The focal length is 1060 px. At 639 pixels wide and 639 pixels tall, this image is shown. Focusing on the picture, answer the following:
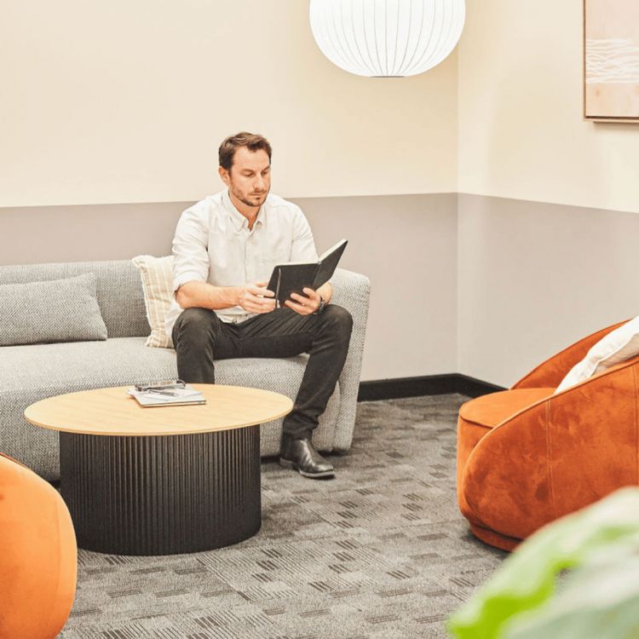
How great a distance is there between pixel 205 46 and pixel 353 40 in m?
0.78

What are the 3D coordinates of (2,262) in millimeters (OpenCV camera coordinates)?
(-1414, -252, 4715)

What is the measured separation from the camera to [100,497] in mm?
3184

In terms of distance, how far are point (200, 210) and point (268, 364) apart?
68 cm

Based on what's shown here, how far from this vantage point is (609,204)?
4.38m

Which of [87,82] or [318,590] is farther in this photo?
[87,82]

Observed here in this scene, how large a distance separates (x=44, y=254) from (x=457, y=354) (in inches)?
86.7

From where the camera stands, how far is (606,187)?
4.39m

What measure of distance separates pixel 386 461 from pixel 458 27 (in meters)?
1.93

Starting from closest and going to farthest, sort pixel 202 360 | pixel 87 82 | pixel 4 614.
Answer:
pixel 4 614, pixel 202 360, pixel 87 82

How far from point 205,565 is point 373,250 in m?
2.59

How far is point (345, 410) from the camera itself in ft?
14.2

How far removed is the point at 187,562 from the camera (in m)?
3.11

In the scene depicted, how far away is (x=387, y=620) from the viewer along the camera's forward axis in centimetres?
263

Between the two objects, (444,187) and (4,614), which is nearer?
(4,614)

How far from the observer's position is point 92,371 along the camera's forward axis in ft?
13.1

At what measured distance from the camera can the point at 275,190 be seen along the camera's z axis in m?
5.14

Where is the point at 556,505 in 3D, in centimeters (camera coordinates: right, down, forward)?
(66, 52, 294)

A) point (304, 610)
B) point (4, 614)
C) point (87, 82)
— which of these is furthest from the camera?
point (87, 82)

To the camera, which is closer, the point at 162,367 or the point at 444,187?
the point at 162,367

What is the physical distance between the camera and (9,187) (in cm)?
470

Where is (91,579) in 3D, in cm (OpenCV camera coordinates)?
(-64, 73, 297)

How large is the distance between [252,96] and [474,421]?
7.91 feet
